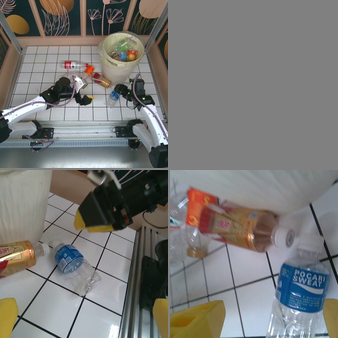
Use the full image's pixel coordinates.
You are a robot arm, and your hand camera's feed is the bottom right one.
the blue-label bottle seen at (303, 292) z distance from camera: 14.9 cm
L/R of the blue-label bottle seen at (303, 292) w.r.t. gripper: Right
